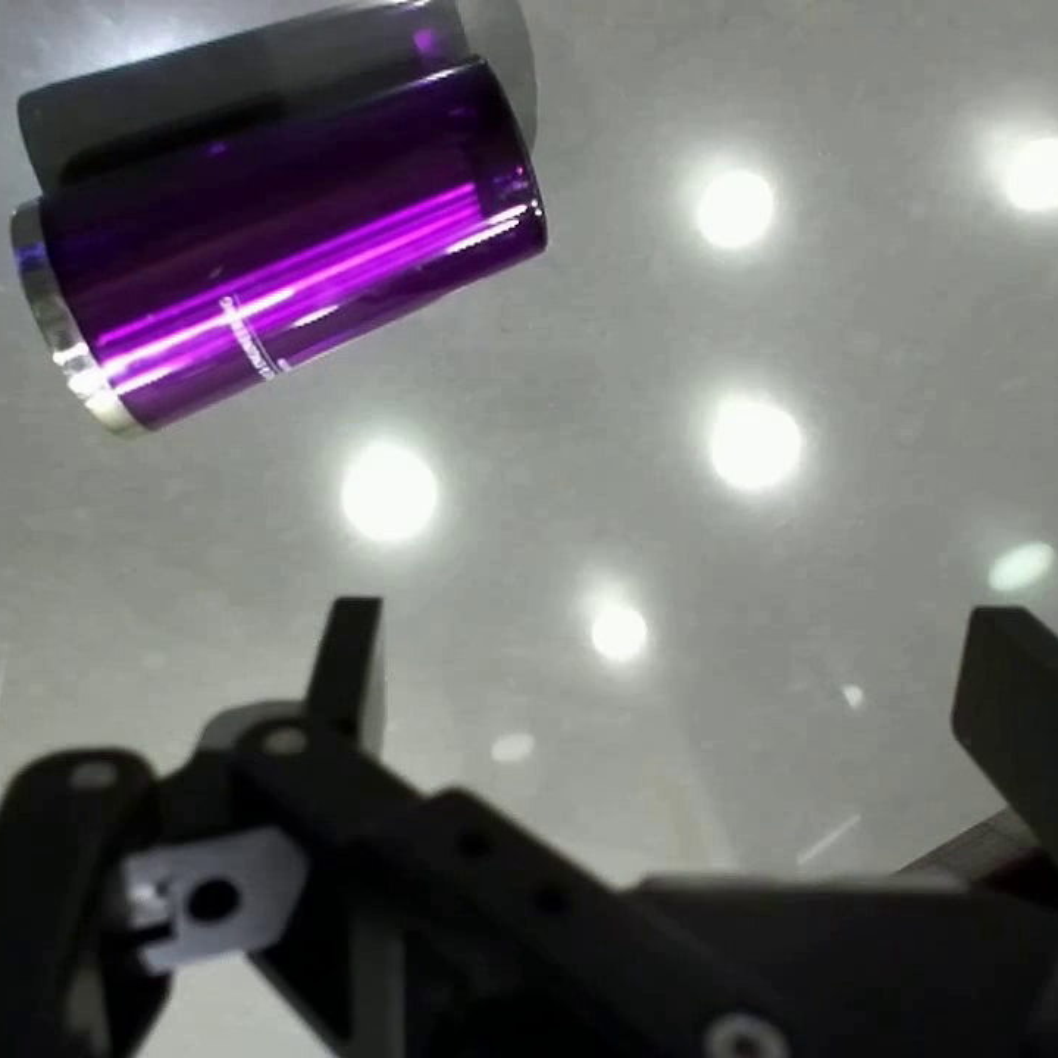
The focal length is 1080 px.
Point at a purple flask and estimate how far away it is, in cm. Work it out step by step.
Pixel: (274, 250)
Endpoints: (46, 335), (517, 133)
Apparent span = sqrt((517 - 46)^2 + (335 - 133)^2) = 512 px
Physical span: about 15.6 cm
Distance = focal length * physical span / apparent span = 1080 * 15.6 / 512 = 32.9 cm
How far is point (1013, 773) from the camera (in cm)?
14.7
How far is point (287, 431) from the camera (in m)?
0.47
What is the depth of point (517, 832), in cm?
9.3
